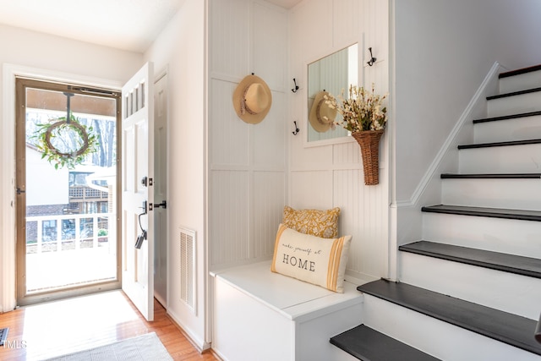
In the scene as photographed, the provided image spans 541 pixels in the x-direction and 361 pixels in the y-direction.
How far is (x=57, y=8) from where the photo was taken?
8.09 feet

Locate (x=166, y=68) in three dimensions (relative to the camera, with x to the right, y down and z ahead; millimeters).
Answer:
(-931, -1003, 2752)

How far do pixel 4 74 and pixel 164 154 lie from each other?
154cm

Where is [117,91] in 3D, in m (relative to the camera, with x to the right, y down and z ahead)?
(-1.68, -0.98, 3.37)

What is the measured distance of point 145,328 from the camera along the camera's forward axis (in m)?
2.46

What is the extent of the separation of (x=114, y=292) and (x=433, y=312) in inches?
120

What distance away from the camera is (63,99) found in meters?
3.15

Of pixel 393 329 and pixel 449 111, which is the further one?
pixel 449 111

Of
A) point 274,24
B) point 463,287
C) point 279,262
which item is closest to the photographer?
point 463,287

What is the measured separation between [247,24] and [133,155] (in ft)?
5.02

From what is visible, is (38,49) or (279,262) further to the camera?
(38,49)

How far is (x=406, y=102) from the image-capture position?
1793 mm

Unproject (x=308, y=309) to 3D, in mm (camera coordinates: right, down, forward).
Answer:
(182, 627, 1484)

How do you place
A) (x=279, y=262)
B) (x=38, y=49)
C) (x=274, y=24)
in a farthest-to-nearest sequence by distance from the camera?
(x=38, y=49), (x=274, y=24), (x=279, y=262)

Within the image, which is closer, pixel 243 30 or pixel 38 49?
pixel 243 30

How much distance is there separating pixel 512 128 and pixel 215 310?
94.0 inches

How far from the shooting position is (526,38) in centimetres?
277

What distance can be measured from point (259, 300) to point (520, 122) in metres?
2.07

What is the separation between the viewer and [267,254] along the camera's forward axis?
237cm

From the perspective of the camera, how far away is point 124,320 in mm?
2582

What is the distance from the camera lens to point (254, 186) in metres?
2.31

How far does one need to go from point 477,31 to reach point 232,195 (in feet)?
7.16

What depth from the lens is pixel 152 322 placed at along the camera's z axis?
8.42 feet
